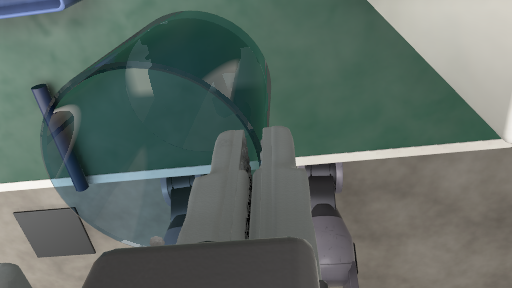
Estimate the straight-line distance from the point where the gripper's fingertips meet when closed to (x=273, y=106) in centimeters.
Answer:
23.5

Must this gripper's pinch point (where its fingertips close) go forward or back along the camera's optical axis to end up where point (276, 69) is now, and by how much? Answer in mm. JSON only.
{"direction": "forward", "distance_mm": 212}

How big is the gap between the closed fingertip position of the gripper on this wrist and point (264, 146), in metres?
0.021

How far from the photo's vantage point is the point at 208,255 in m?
0.054

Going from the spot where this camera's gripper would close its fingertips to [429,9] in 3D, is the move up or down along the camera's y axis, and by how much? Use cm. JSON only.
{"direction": "up", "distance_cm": 4.6}

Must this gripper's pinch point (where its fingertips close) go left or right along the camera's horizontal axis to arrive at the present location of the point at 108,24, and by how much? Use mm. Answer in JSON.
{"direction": "left", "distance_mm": 131}

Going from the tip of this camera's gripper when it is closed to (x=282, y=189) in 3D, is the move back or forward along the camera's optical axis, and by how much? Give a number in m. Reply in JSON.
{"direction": "back", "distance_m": 0.043}

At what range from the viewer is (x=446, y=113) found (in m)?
0.387

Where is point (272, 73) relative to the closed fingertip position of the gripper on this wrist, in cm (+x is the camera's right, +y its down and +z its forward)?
(1.5, -7.1, 21.4)

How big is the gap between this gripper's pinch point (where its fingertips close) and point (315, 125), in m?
0.248

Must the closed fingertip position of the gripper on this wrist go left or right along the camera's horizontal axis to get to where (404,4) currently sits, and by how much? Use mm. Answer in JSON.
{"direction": "right", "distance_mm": 52}

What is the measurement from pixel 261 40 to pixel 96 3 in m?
0.145

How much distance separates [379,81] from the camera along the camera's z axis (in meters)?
0.372

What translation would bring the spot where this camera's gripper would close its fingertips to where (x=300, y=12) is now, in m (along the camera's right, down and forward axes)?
(0.037, -0.118, 0.185)

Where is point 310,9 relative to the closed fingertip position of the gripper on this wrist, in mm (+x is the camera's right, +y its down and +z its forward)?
(46, -120, 183)

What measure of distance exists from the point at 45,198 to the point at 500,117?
1730 mm

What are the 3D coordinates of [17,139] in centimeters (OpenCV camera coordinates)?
(-24.9, -0.5, 41.9)

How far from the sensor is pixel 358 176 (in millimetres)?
1459

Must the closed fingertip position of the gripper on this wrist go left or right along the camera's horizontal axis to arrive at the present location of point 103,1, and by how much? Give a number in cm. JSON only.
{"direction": "left", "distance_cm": 13.1}

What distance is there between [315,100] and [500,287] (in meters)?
1.802
